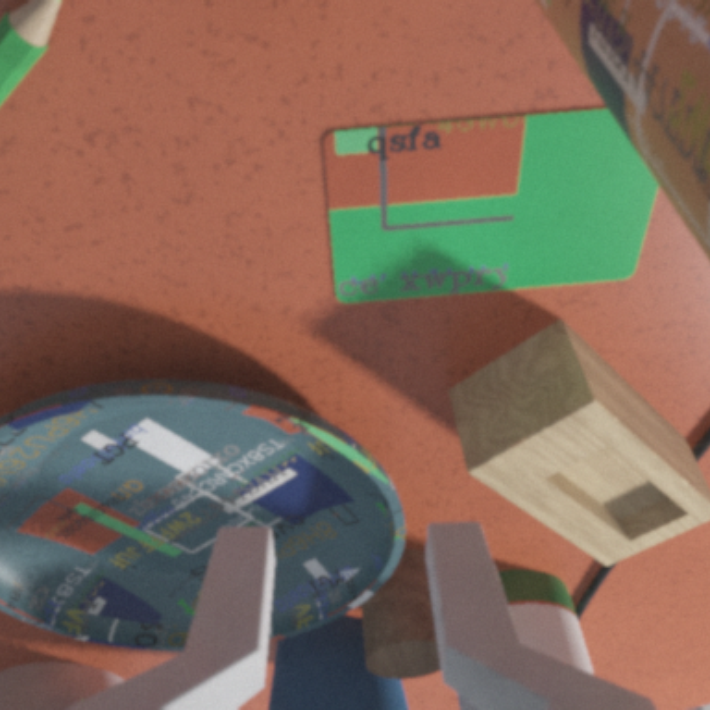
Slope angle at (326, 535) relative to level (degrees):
20
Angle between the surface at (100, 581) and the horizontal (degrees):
23
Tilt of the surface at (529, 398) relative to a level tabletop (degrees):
90
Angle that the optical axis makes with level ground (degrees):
45
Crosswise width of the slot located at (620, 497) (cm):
2.2
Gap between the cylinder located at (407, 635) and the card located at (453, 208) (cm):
13.8
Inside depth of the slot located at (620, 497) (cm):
0.9
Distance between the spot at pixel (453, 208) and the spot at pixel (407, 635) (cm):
17.2
